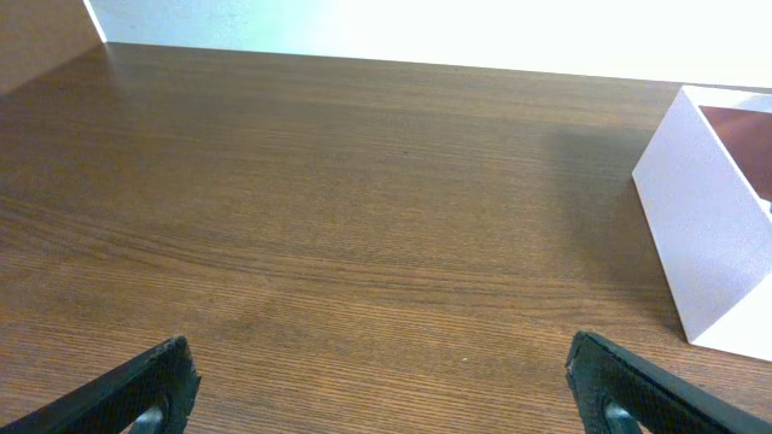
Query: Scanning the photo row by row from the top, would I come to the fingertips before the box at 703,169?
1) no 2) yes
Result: 1)
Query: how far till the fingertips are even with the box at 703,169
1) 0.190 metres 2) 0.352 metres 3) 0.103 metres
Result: 1)
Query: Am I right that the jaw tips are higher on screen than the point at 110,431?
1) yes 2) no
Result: 1)
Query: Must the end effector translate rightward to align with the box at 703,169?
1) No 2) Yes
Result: 2)
